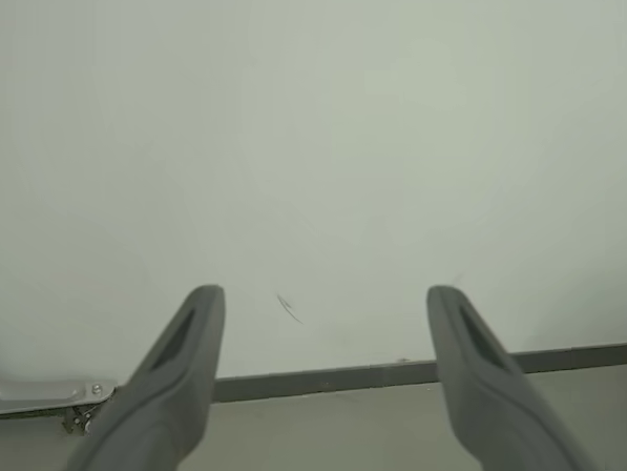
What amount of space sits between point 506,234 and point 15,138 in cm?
71.6

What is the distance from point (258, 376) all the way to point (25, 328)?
14.59 inches

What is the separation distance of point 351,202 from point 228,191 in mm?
177

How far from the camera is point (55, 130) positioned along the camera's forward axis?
0.688 metres

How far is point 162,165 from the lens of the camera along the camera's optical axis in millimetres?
713

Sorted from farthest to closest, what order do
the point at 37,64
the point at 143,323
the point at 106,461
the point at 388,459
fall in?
the point at 143,323
the point at 388,459
the point at 37,64
the point at 106,461

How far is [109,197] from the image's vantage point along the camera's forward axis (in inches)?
28.46

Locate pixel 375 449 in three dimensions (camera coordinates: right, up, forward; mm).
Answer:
(94, -324, 745)

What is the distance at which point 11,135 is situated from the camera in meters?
0.687

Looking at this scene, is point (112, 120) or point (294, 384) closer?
point (112, 120)

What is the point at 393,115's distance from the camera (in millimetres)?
704

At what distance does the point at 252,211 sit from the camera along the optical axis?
74.3 cm

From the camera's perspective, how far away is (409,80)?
27.13 inches

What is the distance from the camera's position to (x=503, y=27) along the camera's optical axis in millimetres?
671

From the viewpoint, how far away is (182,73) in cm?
67.1

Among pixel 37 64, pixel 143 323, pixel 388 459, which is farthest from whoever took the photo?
pixel 143 323

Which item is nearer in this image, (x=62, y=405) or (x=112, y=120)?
(x=112, y=120)

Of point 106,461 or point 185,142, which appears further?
point 185,142

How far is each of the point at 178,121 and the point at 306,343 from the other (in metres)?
0.396

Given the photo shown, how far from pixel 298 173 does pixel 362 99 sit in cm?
13.5

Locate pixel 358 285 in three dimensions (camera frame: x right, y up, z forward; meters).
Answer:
(0.072, -0.080, 0.800)

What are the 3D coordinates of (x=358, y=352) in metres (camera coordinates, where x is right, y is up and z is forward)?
(0.077, -0.199, 0.847)

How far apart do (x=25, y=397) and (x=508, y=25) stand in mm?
873
